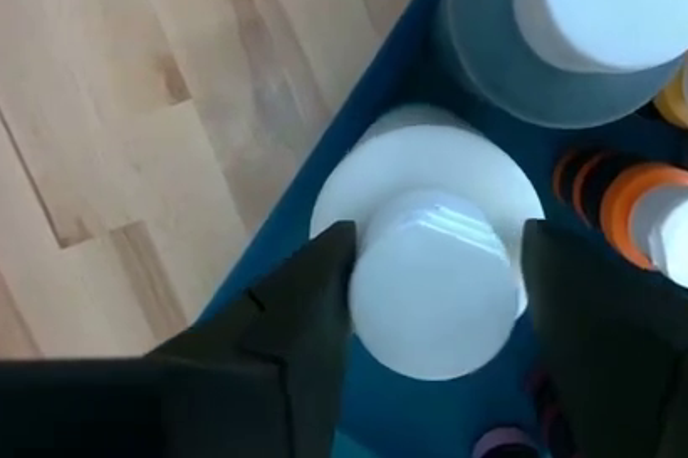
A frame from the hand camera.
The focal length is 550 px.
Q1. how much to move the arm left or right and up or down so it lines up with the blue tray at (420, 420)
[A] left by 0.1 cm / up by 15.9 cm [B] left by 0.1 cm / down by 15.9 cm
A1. [B]

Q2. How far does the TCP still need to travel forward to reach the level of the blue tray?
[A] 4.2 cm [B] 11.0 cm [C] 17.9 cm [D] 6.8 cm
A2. [B]

